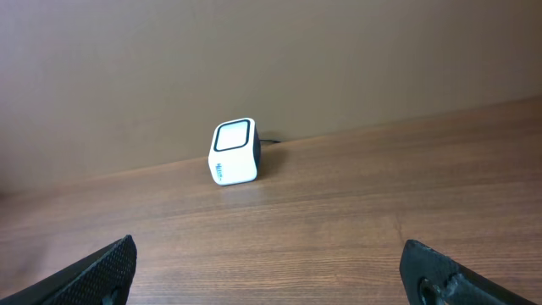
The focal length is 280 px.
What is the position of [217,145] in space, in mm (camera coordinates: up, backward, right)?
(12, -538, -100)

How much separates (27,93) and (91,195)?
0.989ft

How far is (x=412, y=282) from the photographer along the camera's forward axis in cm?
8.7

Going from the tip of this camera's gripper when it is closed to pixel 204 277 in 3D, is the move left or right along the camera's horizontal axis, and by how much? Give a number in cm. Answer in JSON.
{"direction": "left", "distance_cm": 7.9}

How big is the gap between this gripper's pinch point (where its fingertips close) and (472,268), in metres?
0.266

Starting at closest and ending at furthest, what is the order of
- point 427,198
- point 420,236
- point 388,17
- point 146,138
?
point 420,236 → point 427,198 → point 388,17 → point 146,138

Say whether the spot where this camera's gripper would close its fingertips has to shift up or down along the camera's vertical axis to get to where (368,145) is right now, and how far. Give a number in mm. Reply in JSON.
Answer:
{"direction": "up", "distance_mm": 47}

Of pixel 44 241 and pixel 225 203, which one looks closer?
pixel 225 203

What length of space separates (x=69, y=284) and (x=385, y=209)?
360mm

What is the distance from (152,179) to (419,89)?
2.019 ft

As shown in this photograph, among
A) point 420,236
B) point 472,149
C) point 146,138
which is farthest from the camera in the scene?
point 146,138

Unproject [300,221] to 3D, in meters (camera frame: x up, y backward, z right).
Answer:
(-0.098, -0.383, 0.044)

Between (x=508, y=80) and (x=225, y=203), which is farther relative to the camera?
(x=508, y=80)

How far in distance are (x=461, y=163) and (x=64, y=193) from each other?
2.921 ft

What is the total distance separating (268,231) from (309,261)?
0.082m

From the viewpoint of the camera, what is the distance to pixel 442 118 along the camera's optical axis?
0.542 meters

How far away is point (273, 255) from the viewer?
342mm

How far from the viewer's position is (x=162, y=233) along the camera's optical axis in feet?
1.462

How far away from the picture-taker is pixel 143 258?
401mm

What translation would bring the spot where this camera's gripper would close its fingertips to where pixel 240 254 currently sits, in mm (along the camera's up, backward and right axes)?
(-99, -261, -37)

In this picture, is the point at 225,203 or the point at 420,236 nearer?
the point at 420,236

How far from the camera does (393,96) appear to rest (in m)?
0.558

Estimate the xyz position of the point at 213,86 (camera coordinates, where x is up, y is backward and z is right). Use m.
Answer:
(0.142, -0.603, -0.120)

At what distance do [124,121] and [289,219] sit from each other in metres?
0.508

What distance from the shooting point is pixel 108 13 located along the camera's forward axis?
557 mm

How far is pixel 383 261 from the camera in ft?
0.957

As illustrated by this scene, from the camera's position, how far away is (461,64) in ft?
1.683
